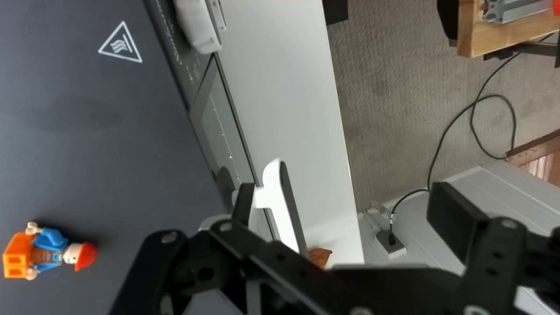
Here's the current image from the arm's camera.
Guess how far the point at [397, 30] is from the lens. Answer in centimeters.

It's about 118 cm away.

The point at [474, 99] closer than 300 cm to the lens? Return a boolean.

true

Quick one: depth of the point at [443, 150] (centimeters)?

Depth: 150 cm.

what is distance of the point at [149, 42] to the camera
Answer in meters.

Looks like 0.13 m.

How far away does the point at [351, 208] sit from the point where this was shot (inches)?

Somewhere near 19 in.

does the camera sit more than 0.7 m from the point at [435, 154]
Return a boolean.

true

